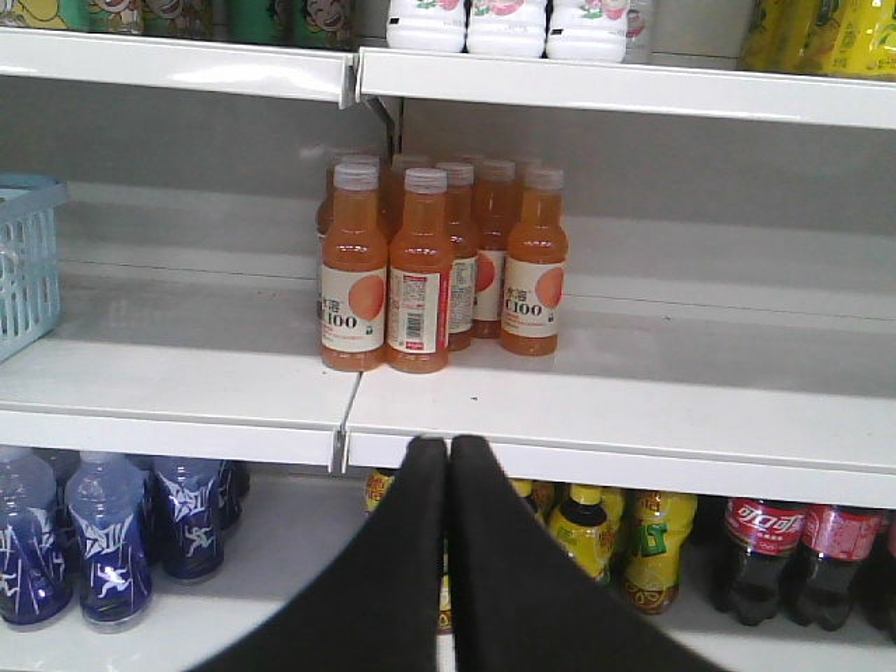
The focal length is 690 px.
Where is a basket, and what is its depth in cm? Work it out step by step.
Position in the image: (30, 269)
Edge pixels: (33, 175), (33, 340)
Apparent size = 340 − 175 = 165 px
Real size ≈ 16.5 cm
Distance = focal length × real size / apparent size = 690 × 16.5 / 165 = 69.0 cm
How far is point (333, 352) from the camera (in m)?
0.675
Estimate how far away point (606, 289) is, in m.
0.885
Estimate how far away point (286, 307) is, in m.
0.831
